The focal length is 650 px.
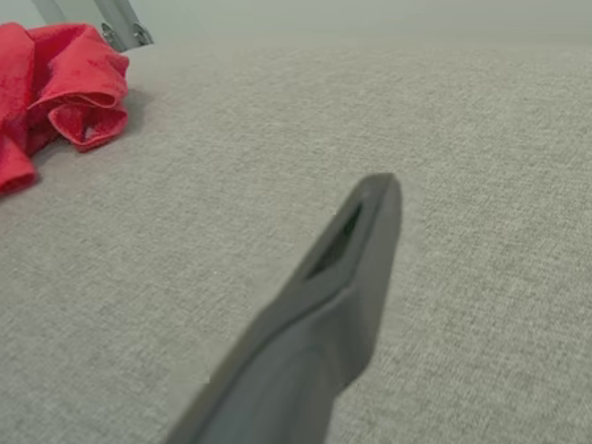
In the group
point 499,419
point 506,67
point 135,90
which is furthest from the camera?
point 135,90

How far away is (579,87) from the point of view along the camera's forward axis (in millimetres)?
292

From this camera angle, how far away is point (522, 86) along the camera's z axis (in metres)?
0.310

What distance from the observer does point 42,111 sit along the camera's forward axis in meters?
0.428

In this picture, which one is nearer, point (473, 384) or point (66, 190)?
point (473, 384)

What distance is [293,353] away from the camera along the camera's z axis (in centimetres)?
8.1

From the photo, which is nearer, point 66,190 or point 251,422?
point 251,422

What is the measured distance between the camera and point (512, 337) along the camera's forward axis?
0.612ft

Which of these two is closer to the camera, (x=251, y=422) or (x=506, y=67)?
(x=251, y=422)

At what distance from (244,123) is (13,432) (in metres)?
0.184

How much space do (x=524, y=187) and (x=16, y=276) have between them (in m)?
0.223

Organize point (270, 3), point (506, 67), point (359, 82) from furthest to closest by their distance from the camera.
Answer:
1. point (270, 3)
2. point (359, 82)
3. point (506, 67)

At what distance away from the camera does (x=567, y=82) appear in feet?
0.990

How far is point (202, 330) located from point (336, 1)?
0.688 meters

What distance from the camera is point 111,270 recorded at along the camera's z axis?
303mm

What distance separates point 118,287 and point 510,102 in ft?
0.604

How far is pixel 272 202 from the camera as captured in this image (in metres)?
0.296

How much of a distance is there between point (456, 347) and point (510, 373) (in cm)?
2.0

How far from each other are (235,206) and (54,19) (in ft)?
3.148

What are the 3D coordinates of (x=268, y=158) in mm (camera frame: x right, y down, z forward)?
(-12, -31, 332)

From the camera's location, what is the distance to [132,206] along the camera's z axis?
34.4cm

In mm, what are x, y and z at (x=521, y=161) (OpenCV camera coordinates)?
(89, -23, 252)

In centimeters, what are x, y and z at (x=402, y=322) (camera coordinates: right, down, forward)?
(3.3, 3.2, 21.0)
